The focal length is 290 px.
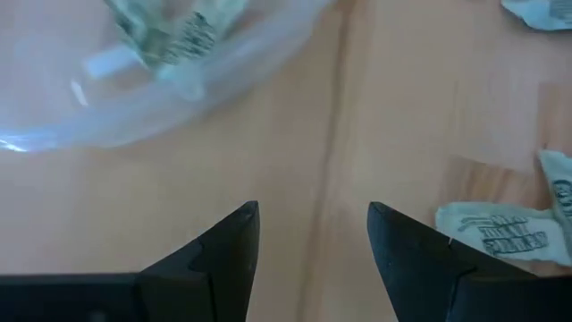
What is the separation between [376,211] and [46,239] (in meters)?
0.139

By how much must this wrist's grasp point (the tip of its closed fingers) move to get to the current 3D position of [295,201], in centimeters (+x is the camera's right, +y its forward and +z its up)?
(-0.7, 2.2, 0.2)

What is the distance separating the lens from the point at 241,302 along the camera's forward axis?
0.080 metres

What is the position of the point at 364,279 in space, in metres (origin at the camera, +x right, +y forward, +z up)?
(0.033, 0.127, -0.051)

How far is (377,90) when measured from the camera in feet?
0.463

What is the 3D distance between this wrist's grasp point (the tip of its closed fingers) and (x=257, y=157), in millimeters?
41

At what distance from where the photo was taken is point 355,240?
5.09 inches

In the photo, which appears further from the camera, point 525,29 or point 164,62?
point 525,29

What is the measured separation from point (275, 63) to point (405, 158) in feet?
0.253

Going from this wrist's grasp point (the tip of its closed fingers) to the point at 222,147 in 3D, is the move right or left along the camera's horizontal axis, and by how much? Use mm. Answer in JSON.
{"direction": "left", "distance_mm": 40}

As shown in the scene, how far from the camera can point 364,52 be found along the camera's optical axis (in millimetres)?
144

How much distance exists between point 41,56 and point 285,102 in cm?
12.0

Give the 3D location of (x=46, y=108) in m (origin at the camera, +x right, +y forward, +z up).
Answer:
(-0.112, 0.133, 0.026)

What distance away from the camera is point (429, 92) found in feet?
0.466

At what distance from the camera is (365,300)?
4.94 inches

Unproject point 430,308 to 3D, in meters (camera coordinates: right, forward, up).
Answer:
(0.034, 0.068, -0.034)

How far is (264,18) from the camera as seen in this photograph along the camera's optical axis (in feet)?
0.472

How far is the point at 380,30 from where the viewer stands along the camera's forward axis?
0.481 ft

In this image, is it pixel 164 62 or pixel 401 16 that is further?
pixel 401 16

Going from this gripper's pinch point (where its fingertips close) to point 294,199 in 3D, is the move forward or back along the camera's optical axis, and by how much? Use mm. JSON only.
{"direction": "forward", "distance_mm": 22}

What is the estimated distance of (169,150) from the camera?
0.133 metres

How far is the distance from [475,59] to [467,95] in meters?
0.020

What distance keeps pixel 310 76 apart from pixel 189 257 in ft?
0.344
